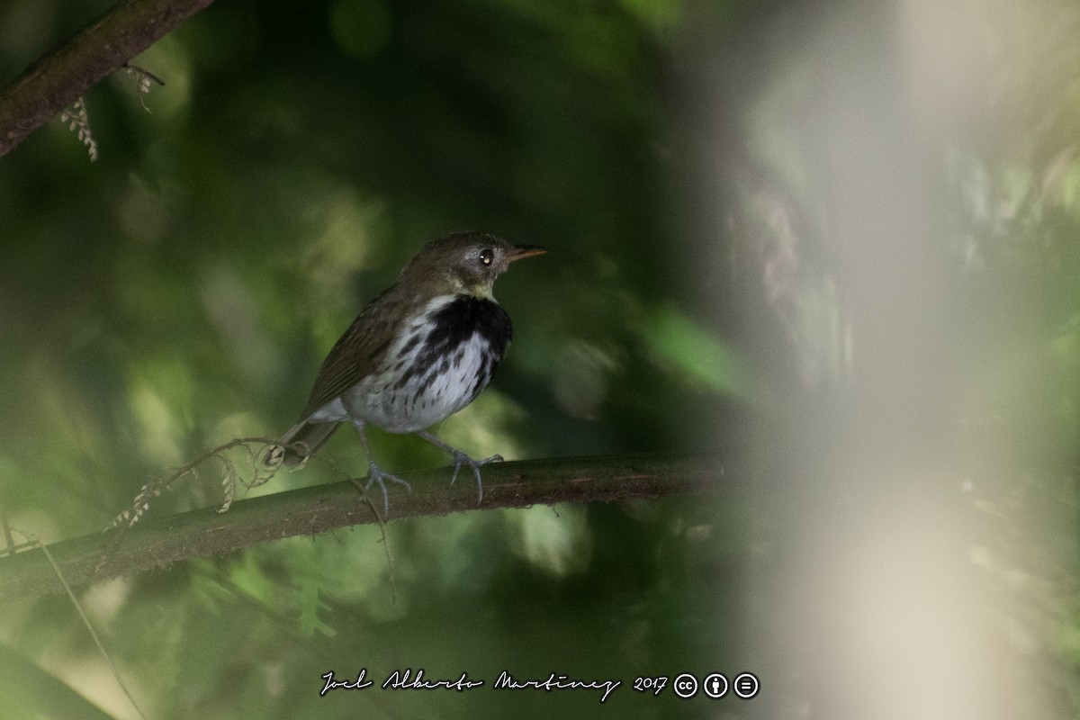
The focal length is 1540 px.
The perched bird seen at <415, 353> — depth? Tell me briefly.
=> Its depth is about 692 mm.
